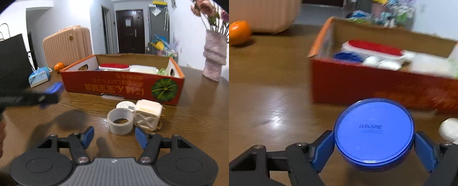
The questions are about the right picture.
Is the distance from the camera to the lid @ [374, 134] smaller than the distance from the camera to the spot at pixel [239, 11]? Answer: yes
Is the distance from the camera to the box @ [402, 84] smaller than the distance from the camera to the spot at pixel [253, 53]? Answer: yes
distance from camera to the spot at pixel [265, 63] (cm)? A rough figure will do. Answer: Close to 36 centimeters.
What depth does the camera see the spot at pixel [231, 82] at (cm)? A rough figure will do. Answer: I'd say 30 centimeters.
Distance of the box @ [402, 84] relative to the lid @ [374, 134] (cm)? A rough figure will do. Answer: They're about 13 centimeters apart.
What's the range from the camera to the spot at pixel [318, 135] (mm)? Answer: Approximately 235 millimeters.
